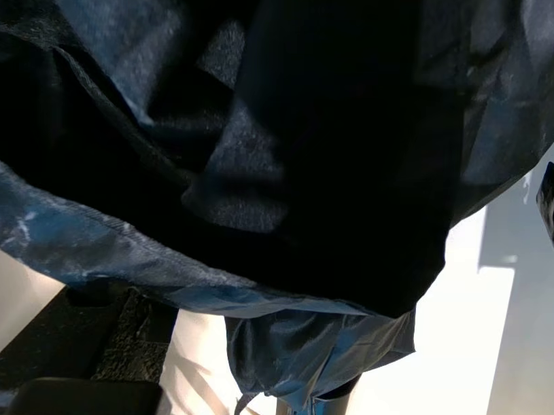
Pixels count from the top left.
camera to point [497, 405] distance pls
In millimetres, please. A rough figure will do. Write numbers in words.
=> two hundred twenty-three millimetres
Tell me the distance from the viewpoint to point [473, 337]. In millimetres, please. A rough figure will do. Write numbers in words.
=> two hundred eight millimetres
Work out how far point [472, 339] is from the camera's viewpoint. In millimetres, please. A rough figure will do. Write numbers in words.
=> two hundred eight millimetres
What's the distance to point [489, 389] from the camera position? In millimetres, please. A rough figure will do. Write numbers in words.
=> two hundred eighteen millimetres
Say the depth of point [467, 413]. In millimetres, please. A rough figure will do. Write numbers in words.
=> two hundred thirty-three millimetres
